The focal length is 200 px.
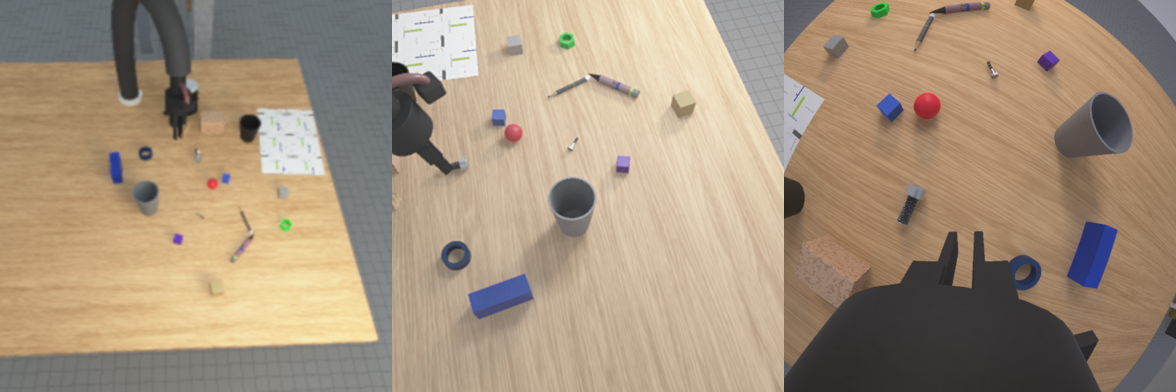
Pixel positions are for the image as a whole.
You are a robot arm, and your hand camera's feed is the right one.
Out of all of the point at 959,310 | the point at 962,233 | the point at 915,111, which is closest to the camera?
the point at 959,310

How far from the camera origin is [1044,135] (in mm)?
280

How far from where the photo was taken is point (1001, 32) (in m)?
0.272

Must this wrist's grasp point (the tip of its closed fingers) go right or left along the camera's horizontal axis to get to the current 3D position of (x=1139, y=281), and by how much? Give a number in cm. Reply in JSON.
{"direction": "right", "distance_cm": 37.4}

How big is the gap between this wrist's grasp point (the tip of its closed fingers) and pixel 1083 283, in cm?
20.7

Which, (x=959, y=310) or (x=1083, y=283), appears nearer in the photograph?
(x=959, y=310)

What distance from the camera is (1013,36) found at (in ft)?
0.903

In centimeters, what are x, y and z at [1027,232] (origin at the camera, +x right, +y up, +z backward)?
(6.8, -5.1, -27.3)

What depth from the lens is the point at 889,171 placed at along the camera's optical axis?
0.242m

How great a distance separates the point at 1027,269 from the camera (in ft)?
0.896

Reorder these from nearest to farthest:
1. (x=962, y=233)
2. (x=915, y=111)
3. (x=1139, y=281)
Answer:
(x=915, y=111) → (x=962, y=233) → (x=1139, y=281)

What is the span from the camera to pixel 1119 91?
316 mm

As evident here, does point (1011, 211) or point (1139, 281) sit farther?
point (1139, 281)

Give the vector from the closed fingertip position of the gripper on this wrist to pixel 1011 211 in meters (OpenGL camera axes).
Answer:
(0.053, 0.013, -0.123)

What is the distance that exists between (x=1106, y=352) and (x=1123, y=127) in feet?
1.644

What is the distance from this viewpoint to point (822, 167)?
0.735 ft

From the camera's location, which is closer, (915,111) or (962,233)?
(915,111)

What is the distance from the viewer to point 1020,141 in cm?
27.3

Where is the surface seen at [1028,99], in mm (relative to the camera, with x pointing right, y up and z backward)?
(75, 149, -277)

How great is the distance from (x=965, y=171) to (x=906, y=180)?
7.9 cm

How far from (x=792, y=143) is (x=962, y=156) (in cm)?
28.4

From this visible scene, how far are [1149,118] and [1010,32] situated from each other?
378mm

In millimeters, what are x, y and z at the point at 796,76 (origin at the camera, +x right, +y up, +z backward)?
(-342, 221, -206)

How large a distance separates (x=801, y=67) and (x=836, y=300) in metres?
0.401

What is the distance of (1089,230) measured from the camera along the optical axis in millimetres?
277

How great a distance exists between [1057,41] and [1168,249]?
22.42 inches

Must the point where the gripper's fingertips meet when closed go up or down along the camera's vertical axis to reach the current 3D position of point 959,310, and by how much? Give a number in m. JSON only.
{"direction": "up", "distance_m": 0.016}
